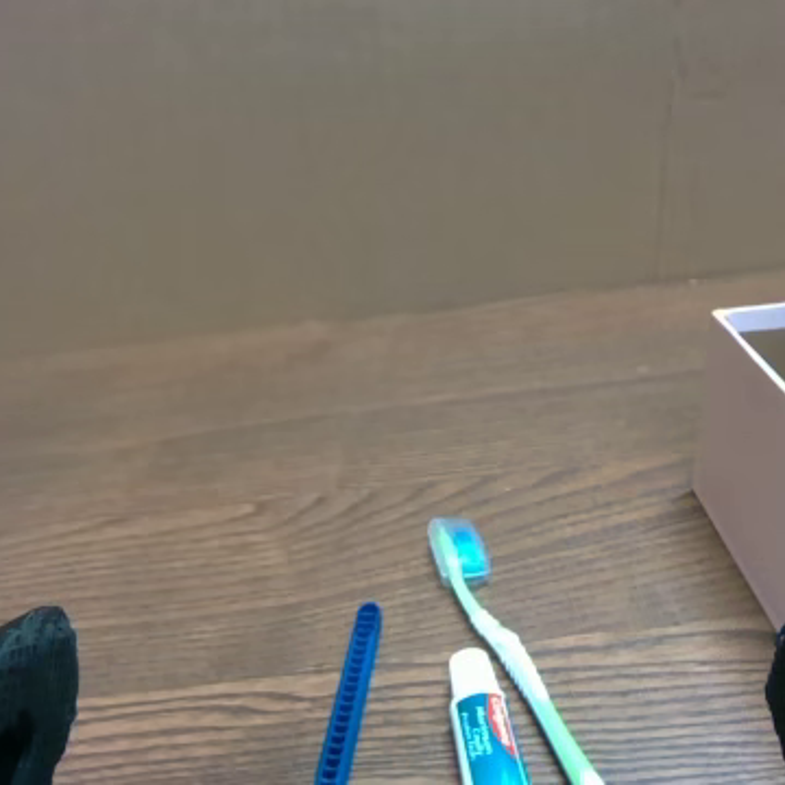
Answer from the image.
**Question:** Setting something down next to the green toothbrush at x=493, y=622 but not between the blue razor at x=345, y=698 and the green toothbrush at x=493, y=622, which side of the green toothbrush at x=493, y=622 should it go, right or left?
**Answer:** Right.

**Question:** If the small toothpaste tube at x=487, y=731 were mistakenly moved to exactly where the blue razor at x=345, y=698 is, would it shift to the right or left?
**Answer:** Left.

